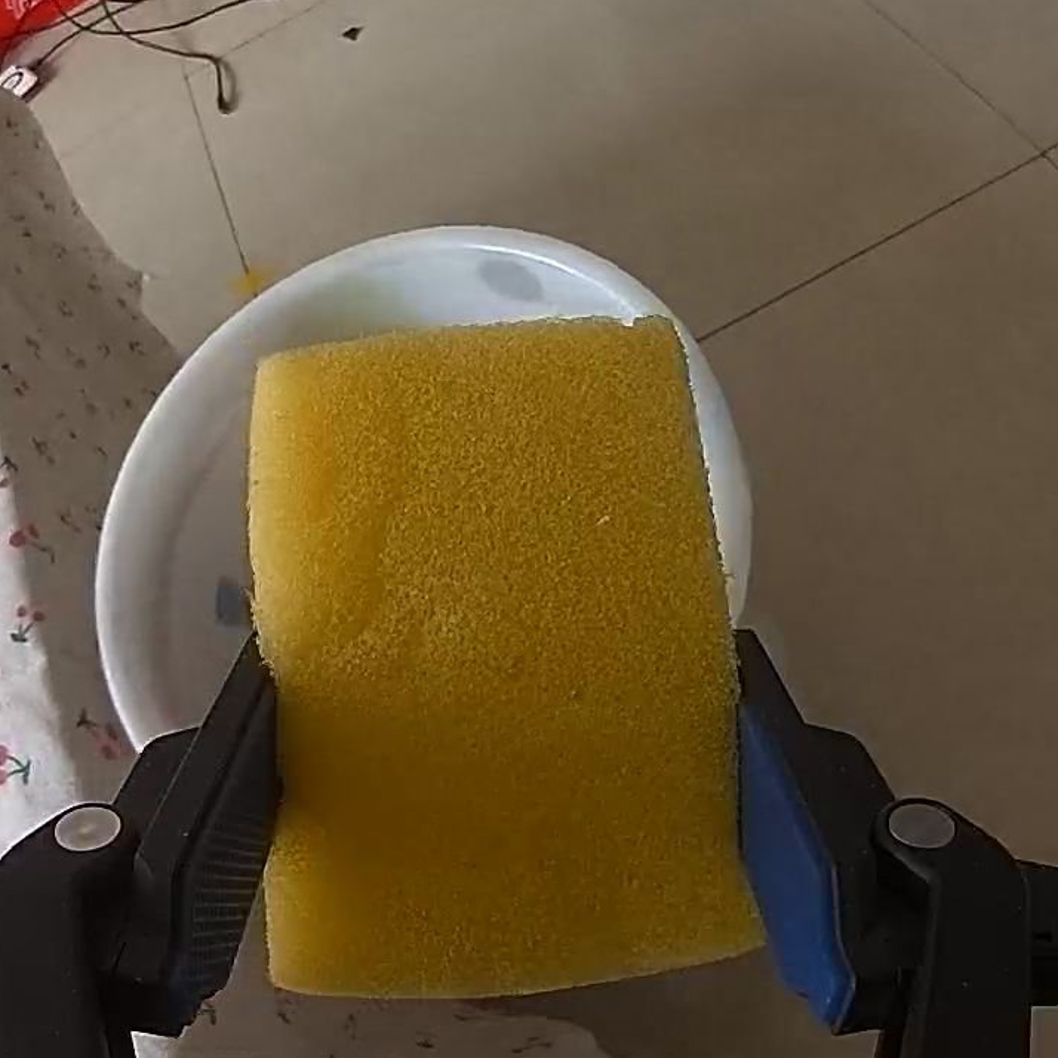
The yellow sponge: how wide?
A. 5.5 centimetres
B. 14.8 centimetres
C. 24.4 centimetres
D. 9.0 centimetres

A.

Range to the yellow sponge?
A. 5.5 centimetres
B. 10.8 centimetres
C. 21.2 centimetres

B.

